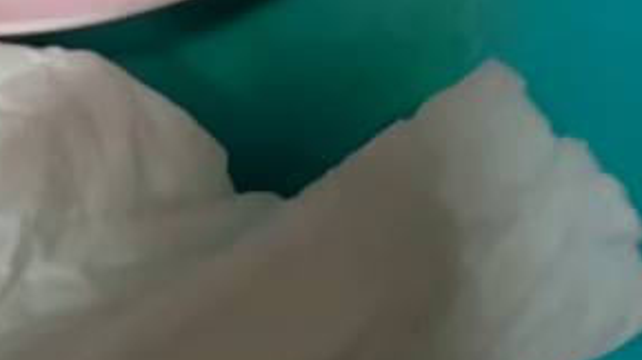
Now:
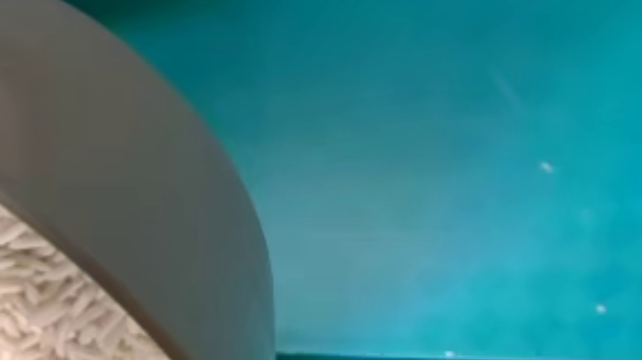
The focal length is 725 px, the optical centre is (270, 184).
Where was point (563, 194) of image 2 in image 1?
out of view
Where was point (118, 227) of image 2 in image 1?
moved
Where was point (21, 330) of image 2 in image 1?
out of view
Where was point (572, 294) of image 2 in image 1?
out of view
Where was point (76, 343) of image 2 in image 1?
out of view
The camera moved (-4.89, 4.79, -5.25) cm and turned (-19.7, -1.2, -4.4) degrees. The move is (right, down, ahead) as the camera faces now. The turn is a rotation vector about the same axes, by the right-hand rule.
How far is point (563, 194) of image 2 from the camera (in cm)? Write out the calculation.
Same point in image 1: out of view, so can't triangulate
Depth by eye ≈ 20.8 cm
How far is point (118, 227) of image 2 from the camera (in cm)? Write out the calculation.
Same point in image 1: it moved, so can't triangulate
Depth by eye ≈ 7.2 cm
